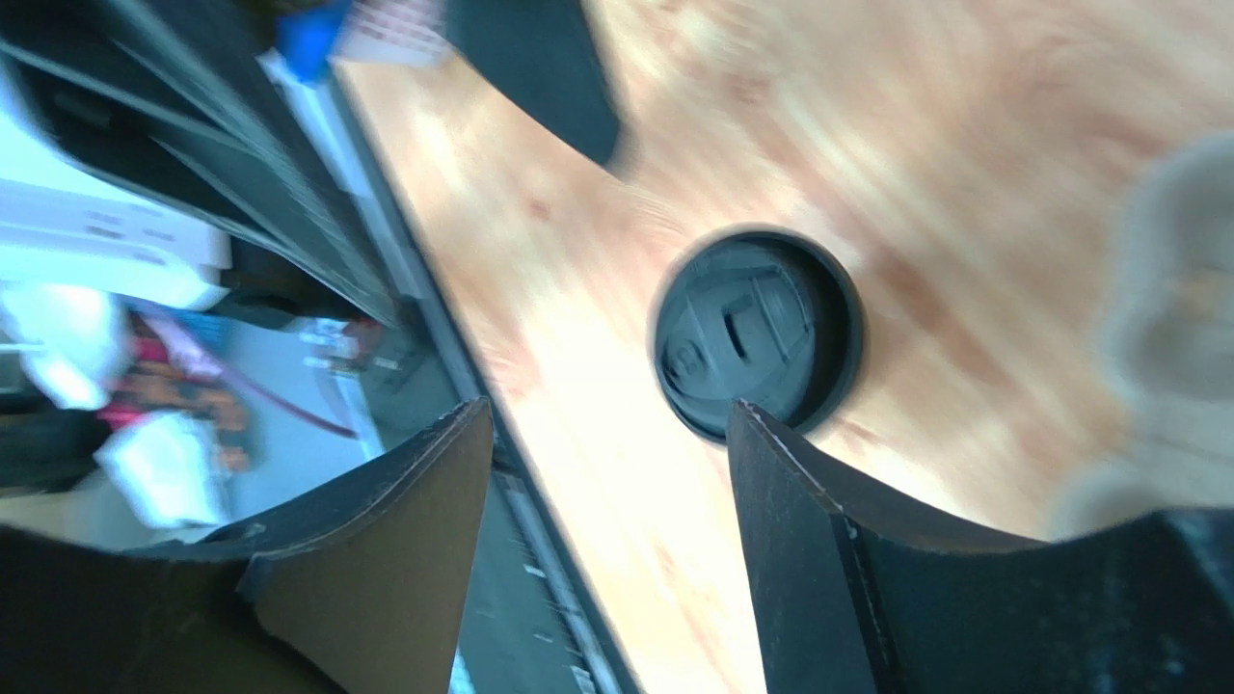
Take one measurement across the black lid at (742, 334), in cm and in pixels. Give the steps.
Physical size ≈ 8.0 cm
Endpoints: (654, 346), (862, 319)
Size in the image = √((862 - 654)² + (346 - 319)²) = 210 px
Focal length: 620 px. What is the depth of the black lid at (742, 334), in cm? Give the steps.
Depth = focal length · physical size / size in the image = 620 · 8.0 / 210 = 23.6 cm
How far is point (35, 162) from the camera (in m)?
0.362
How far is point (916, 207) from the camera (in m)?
0.294
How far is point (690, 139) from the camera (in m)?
0.373
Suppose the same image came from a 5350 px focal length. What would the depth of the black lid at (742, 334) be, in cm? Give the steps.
Depth = focal length · physical size / size in the image = 5350 · 8.0 / 210 = 203.8 cm
